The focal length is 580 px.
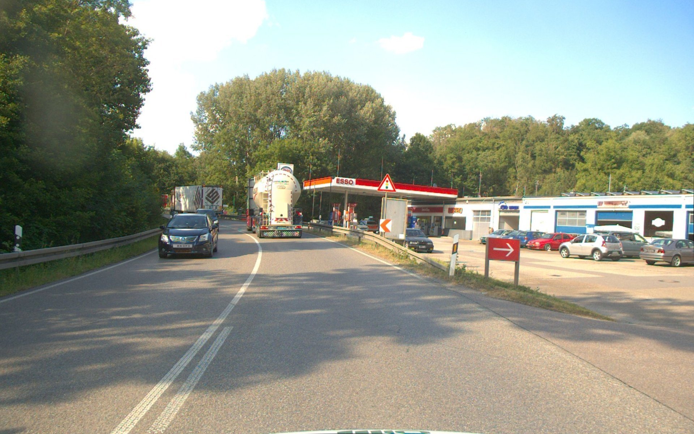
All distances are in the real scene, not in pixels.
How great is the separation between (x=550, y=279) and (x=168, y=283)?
15.0 m

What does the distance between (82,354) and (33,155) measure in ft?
47.8

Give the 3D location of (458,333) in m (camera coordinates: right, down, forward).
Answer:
(1.39, 1.50, 7.65)

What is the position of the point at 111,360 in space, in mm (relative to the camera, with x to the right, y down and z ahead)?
(-2552, 1486, 6180)

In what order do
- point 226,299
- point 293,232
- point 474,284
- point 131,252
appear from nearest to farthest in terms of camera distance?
point 226,299 < point 474,284 < point 131,252 < point 293,232

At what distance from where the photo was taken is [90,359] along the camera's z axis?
20.1 ft

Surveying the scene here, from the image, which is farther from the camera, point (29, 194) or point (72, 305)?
point (29, 194)

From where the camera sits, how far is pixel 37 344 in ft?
22.7

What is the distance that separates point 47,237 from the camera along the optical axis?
763 inches

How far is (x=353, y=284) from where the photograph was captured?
12.8m

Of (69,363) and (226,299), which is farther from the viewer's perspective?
(226,299)

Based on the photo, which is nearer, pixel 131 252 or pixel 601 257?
pixel 131 252

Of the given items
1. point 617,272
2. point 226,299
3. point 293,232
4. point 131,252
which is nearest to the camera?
point 226,299

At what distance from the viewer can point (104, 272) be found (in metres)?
15.4

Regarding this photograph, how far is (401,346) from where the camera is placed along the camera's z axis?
6.84 metres

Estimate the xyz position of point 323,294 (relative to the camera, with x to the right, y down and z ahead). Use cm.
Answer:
(-56, 148, 1116)

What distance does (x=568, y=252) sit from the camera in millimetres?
37231

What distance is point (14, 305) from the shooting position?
996 centimetres

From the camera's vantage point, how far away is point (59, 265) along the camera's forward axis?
15.6m

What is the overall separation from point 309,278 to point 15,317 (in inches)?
264

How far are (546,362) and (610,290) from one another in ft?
49.3

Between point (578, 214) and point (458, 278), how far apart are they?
43536 millimetres

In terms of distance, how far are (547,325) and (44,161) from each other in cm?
1705
